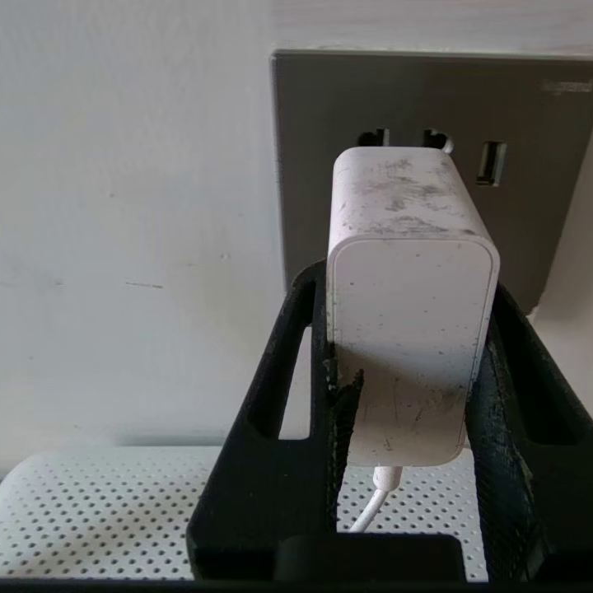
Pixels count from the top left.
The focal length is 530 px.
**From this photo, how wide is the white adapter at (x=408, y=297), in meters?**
0.030

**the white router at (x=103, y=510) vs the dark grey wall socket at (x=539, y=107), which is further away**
white router

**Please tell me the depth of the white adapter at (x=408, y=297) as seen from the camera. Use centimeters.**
9.5

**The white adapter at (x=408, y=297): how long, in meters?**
0.071

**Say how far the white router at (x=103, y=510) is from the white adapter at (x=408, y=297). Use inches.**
6.4

